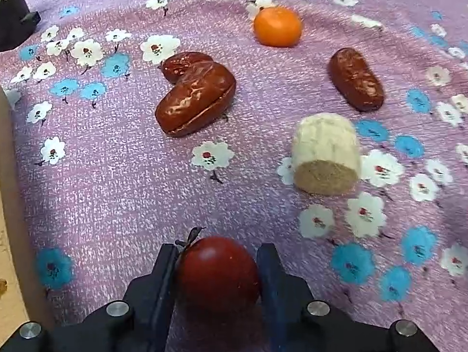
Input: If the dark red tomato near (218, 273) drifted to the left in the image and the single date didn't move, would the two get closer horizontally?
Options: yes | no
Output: no
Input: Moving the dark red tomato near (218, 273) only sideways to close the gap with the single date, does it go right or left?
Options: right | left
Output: right
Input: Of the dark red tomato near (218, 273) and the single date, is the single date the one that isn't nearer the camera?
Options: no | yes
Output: yes
